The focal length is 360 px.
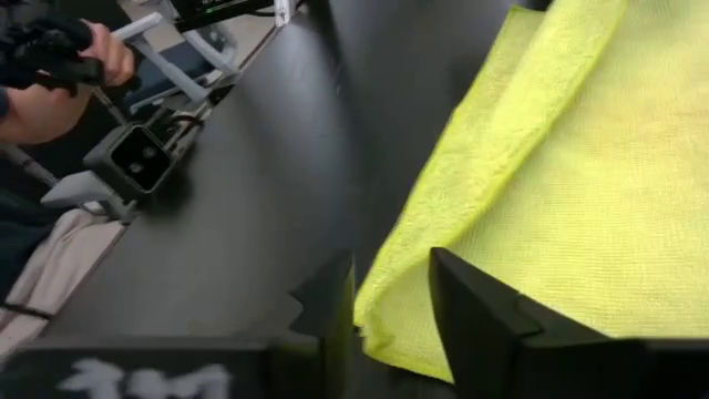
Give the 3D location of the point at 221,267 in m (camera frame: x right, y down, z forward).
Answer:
(-0.079, 0.039, 0.211)

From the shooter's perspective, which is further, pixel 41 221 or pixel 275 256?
pixel 41 221

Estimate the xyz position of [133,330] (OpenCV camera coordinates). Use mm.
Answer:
(-123, 71, 197)

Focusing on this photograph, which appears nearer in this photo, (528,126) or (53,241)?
(528,126)

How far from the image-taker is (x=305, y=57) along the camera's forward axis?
0.39 m

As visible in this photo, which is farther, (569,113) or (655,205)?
(569,113)

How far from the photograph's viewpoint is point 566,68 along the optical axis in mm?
216

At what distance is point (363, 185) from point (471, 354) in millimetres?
153

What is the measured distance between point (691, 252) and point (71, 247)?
0.90m

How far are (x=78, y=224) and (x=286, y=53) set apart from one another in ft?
2.18

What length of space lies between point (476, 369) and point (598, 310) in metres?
0.09

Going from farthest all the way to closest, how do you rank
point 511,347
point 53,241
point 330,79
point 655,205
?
point 53,241 > point 330,79 > point 655,205 > point 511,347

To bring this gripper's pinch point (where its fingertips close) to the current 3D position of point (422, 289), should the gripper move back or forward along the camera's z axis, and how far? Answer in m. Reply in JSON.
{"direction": "forward", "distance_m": 0.053}

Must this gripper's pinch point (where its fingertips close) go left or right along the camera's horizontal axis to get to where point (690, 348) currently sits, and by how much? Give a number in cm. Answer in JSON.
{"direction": "right", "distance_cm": 2.3}

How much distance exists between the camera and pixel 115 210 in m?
0.74

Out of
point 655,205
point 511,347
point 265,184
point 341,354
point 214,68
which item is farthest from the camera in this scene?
point 214,68

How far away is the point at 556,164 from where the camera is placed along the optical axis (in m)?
0.19

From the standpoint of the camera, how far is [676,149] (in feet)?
0.57

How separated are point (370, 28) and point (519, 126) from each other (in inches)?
9.62

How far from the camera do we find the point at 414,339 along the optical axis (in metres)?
0.15

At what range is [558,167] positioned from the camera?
7.35 inches

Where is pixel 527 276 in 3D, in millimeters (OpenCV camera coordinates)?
(73, 31, 151)

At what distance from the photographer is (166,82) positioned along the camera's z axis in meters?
1.56

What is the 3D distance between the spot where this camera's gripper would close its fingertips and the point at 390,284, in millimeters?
59

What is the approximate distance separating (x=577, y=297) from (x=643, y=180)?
0.07 metres

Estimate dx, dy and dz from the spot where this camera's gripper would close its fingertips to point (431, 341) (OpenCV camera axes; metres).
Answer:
(0.020, 0.038, 0.035)

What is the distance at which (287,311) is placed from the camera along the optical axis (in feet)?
0.22
